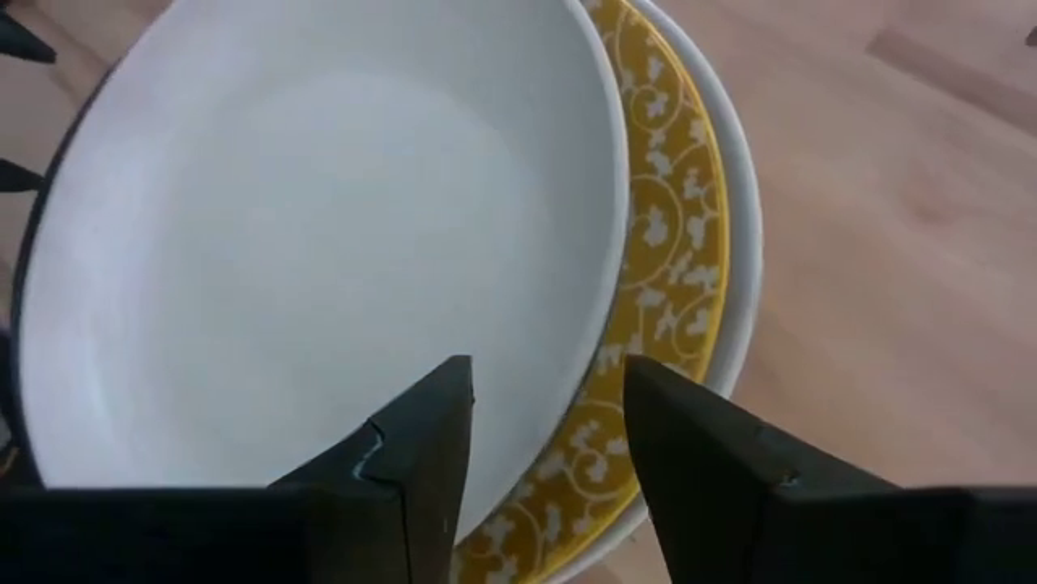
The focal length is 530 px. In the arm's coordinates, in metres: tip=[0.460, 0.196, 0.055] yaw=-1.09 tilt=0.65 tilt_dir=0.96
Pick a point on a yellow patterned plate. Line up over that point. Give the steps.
Yellow patterned plate: pixel (574, 492)
Spot straight below the gripper: (593, 382)
Offset right in the picture ≈ -0.005 m
Offset up in the picture ≈ -0.027 m
Picture right, in the arm's axes = (cos(yaw), sin(yaw)) = (cos(-1.09), sin(-1.09)) = (0.462, -0.887)
Picture up, in the arm's axes = (-sin(yaw), cos(yaw)) = (0.887, 0.462)
Move = offset right × picture right + offset up × picture up = -0.005 × (0.462, -0.887) + (-0.027) × (0.887, 0.462) = (-0.026, -0.008) m
New position = tip + move = (0.460, 0.196) + (-0.026, -0.008) = (0.434, 0.188) m
Length of the move = √((-0.026)² + (-0.008)²) = 0.027 m
Lined up already (within 0.02 m)? 0.027 ≥ 0.02, so no
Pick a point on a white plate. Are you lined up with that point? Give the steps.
White plate: pixel (336, 211)
Spot straight below the gripper: (593, 382)
Offset right in the picture ≈ -0.079 m
Offset up in the picture ≈ 0.052 m
Picture right, in the arm's axes = (cos(yaw), sin(yaw)) = (cos(-1.09), sin(-1.09)) = (0.462, -0.887)
Picture up, in the arm's axes = (-sin(yaw), cos(yaw)) = (0.887, 0.462)
Move = offset right × picture right + offset up × picture up = -0.079 × (0.462, -0.887) + 0.052 × (0.887, 0.462) = (0.010, 0.094) m
New position = tip + move = (0.460, 0.196) + (0.010, 0.094) = (0.470, 0.290) m
Length of the move = √(0.010² + 0.094²) = 0.095 m
Lined up (within 0.02 m)? 0.095 ≥ 0.02, so no
